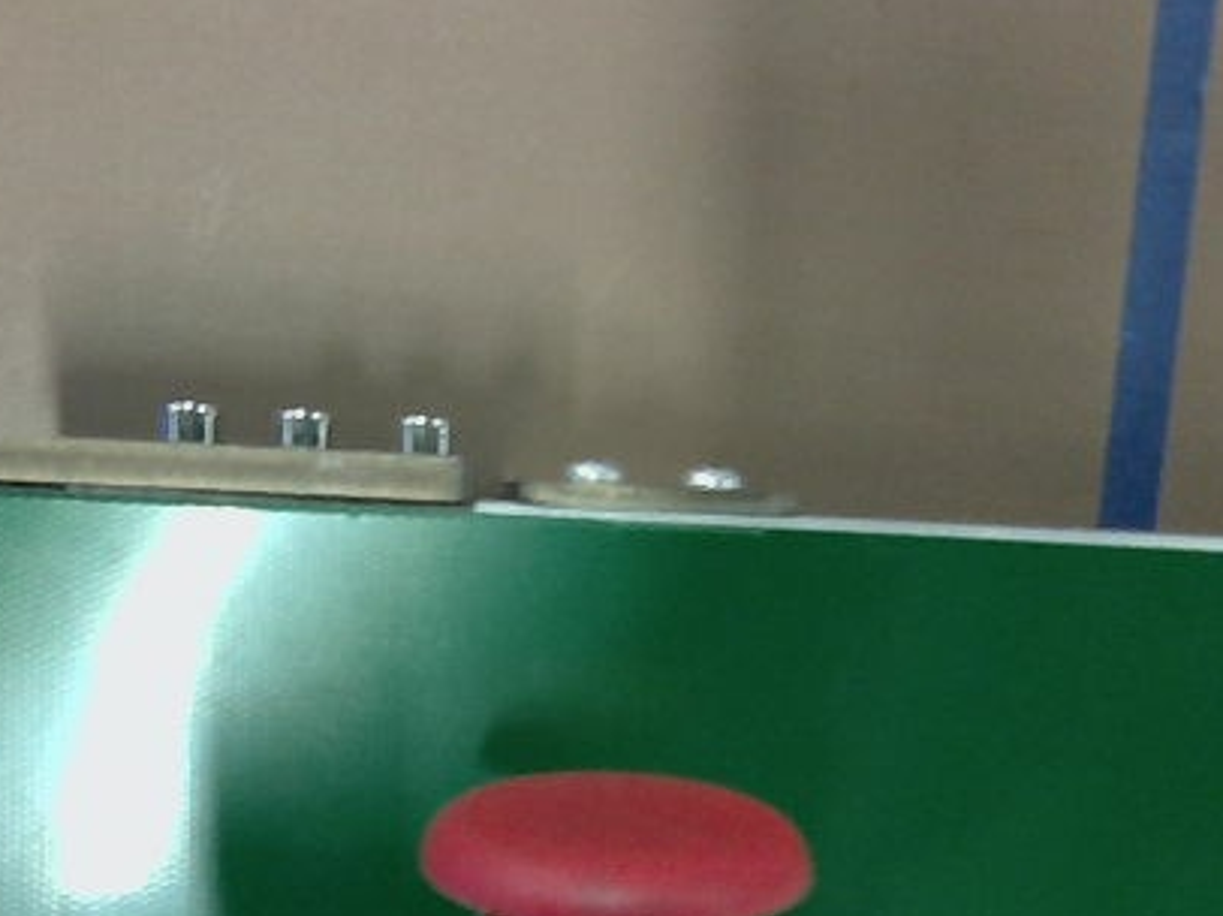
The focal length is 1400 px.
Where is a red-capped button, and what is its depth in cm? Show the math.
Location: (555, 851)
Endpoints: (423, 852), (805, 852)
Span in the image = 805 - 423 = 382 px
Physical span: about 4.0 cm
Depth = focal length * physical span / span in the image = 1400 * 4.0 / 382 = 14.7 cm
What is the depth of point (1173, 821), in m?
0.171
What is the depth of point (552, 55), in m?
0.226
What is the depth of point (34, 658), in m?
0.165
